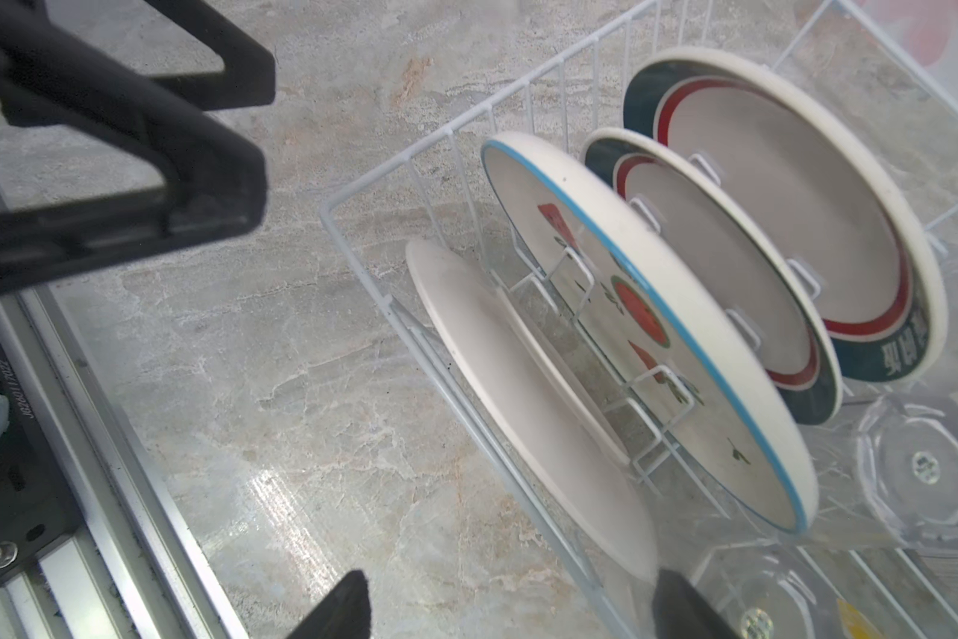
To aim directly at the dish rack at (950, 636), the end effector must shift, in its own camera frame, down.
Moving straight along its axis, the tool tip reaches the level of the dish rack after 10.0 cm.
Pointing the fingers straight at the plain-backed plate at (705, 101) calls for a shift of 9.2 cm right and 10.4 cm up.
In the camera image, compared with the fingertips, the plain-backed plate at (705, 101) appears higher.
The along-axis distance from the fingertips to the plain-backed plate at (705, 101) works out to 15.4 cm.
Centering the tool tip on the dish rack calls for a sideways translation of 29.6 cm right.
